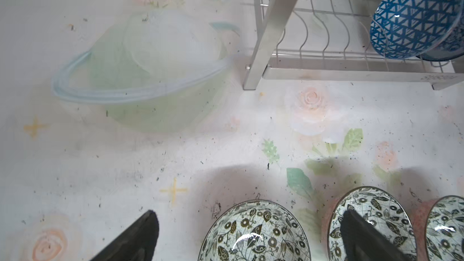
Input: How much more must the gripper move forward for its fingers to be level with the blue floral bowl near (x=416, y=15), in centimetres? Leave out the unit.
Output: 25.2
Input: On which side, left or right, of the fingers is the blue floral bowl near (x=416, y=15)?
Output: right
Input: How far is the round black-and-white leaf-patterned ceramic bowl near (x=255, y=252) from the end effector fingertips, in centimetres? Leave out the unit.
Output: 17.8
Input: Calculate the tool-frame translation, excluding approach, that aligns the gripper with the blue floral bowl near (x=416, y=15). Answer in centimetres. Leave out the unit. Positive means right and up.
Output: (25.3, 8.4)
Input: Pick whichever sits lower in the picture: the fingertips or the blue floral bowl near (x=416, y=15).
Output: the fingertips
